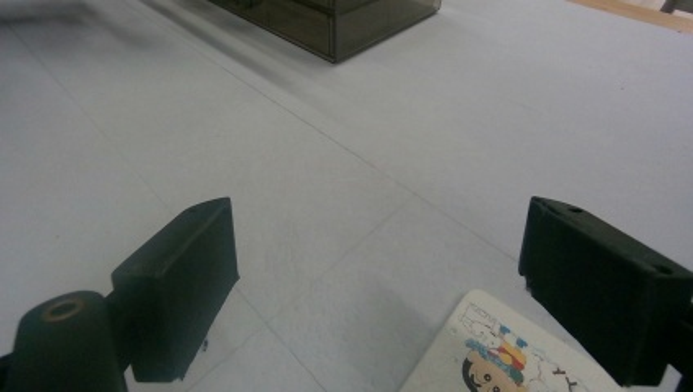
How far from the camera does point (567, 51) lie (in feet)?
0.896

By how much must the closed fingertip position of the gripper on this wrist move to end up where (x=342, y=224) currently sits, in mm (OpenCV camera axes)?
(-10, 7, 55)

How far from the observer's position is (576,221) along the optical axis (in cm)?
8.0

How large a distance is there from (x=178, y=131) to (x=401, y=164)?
0.133 m

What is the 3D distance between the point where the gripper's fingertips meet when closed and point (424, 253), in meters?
0.055

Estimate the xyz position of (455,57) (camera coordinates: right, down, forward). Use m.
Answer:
(0.082, -0.104, 0.267)

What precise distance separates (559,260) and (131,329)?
0.090 metres

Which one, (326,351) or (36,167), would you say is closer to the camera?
(326,351)

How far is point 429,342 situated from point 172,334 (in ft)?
0.316

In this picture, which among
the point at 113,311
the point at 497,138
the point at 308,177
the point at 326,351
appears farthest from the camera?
the point at 497,138

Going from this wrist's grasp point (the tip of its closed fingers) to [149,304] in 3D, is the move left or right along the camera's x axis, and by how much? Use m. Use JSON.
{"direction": "left", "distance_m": 0.044}

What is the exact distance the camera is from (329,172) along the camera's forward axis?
189 millimetres

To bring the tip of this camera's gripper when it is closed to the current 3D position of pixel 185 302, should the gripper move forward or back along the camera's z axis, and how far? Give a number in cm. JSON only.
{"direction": "back", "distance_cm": 4.2}

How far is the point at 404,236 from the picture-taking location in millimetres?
163

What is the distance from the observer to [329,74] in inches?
9.91

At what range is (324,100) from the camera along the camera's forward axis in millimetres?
232

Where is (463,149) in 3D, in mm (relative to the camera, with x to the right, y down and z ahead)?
(67, -26, 202)

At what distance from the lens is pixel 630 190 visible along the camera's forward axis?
182 mm

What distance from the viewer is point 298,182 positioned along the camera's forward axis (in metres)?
0.185

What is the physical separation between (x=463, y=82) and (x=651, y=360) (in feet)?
0.700

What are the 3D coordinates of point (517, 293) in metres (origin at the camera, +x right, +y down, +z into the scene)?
(0.070, 0.040, 0.145)

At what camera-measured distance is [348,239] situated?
162 millimetres

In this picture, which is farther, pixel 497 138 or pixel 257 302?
pixel 497 138

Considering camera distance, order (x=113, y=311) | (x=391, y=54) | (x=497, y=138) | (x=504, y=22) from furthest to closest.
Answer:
(x=504, y=22) > (x=391, y=54) > (x=497, y=138) > (x=113, y=311)

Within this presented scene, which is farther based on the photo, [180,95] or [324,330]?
[180,95]

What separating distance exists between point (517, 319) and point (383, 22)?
0.228 m

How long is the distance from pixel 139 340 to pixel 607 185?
214mm
